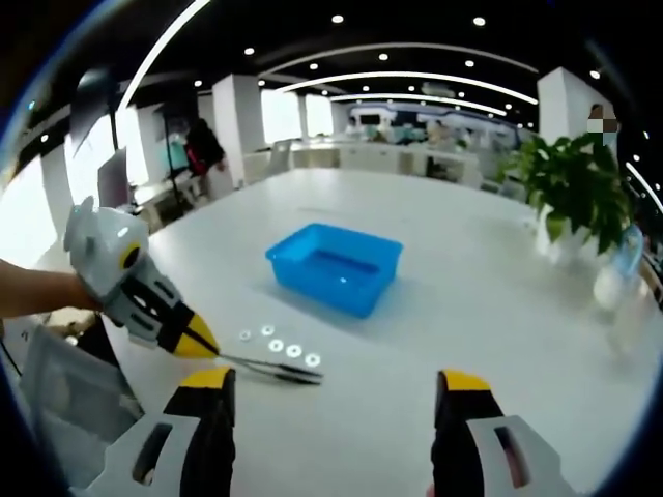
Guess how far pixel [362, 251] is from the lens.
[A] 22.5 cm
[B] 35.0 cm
[B] 35.0 cm
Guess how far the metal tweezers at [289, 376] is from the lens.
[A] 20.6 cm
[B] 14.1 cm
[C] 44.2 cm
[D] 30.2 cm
[A] 20.6 cm
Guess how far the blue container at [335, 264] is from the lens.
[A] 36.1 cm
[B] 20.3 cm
[A] 36.1 cm
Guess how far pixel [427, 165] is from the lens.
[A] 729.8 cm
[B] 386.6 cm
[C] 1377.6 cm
[B] 386.6 cm
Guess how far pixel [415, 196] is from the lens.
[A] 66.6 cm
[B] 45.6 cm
[A] 66.6 cm
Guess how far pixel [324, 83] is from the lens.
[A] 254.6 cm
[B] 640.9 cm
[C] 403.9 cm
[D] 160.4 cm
[C] 403.9 cm
